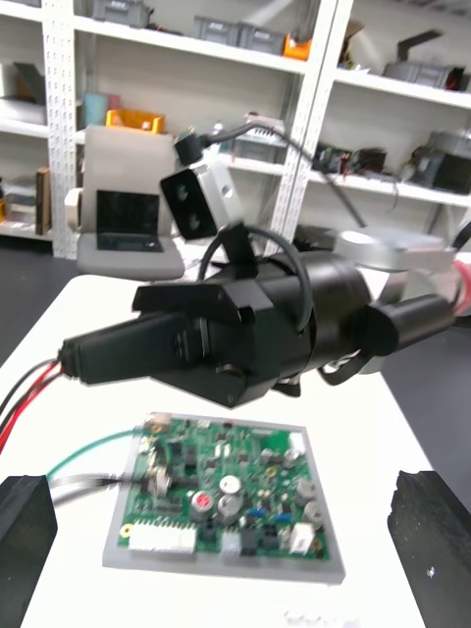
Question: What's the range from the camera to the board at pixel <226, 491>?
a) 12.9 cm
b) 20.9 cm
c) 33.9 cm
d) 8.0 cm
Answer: c)

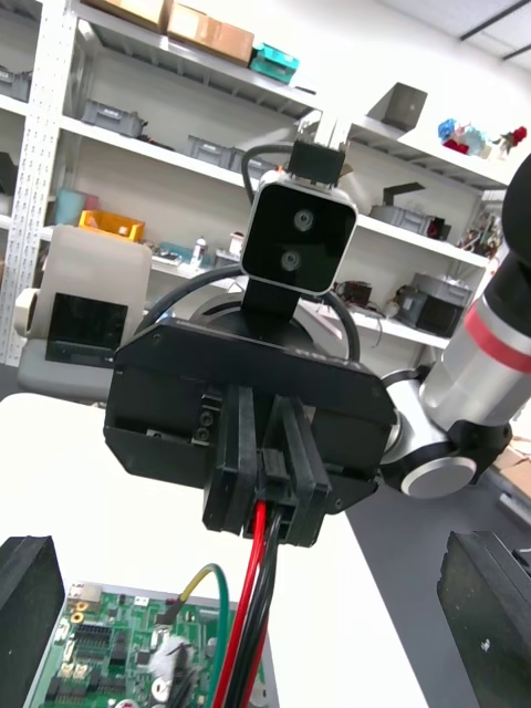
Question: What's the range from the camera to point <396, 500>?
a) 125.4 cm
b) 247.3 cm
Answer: b)

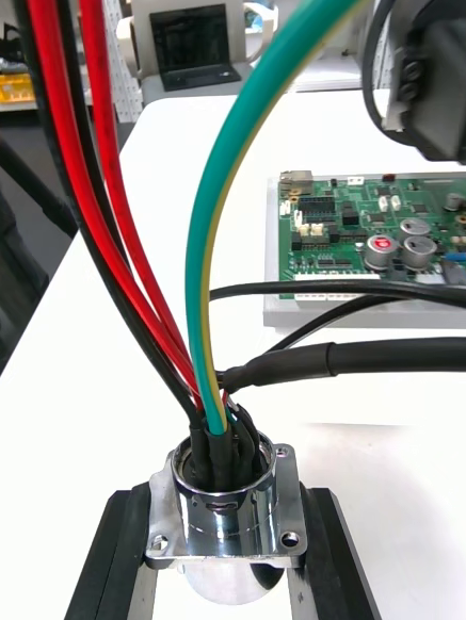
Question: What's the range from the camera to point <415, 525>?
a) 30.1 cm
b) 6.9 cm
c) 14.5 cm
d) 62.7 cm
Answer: a)

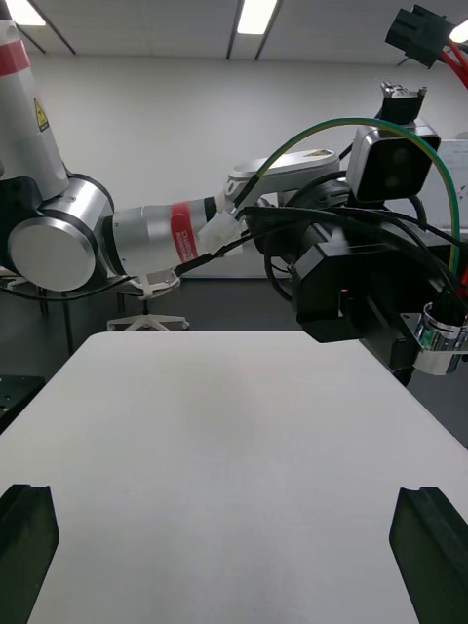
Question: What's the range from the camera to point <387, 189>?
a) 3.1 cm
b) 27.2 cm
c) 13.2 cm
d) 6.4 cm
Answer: b)

